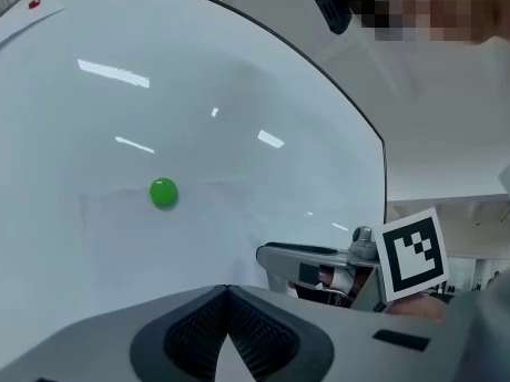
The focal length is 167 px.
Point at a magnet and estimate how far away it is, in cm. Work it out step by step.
Position in the image: (163, 193)
Edges: (163, 177), (163, 209)
Size in pixels = 209 − 177 = 32 px
Actual size ≈ 3.6 cm
Depth = focal length × actual size ÷ size in pixels = 167 × 3.6 ÷ 32 = 18.8 cm
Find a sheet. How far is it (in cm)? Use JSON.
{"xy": [190, 239], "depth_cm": 19.1}
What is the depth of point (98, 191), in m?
0.153
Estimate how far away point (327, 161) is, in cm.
30.7
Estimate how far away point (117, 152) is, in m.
0.163
